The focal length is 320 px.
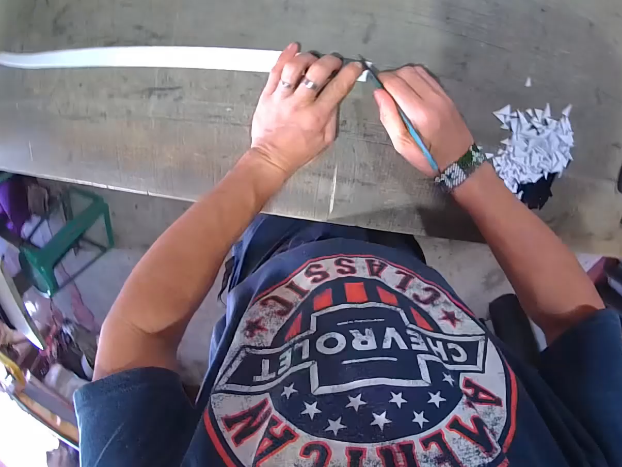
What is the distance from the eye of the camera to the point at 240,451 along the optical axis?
0.538 feet

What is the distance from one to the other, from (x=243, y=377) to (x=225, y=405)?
2.9 centimetres

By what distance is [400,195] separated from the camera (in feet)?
1.332

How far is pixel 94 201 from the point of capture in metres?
1.433

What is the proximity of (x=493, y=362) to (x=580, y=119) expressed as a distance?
14.45 inches

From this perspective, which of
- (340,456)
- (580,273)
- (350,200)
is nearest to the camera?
(340,456)

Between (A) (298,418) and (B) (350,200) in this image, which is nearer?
(A) (298,418)

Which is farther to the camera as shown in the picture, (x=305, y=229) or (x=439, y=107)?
(x=305, y=229)

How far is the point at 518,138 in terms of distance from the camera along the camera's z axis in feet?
1.110

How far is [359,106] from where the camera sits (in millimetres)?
356

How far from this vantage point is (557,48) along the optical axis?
26.4 centimetres

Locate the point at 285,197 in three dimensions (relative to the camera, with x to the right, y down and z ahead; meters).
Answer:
(-0.034, -0.048, 0.424)

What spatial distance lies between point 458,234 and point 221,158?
34.6 centimetres

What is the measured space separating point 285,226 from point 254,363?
303 mm

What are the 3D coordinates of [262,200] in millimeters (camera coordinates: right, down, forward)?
(-53, -35, 341)

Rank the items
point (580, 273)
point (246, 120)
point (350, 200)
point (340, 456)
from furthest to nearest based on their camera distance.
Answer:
1. point (350, 200)
2. point (246, 120)
3. point (580, 273)
4. point (340, 456)

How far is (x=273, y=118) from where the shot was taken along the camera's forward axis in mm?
325

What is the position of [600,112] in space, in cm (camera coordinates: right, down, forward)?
(41.9, -16.9, 29.2)

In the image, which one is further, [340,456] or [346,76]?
[346,76]

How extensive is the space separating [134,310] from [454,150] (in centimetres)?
33.1

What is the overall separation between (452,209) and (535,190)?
13.5cm

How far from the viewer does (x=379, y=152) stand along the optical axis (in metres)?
0.381

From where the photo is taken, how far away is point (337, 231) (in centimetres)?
49.8
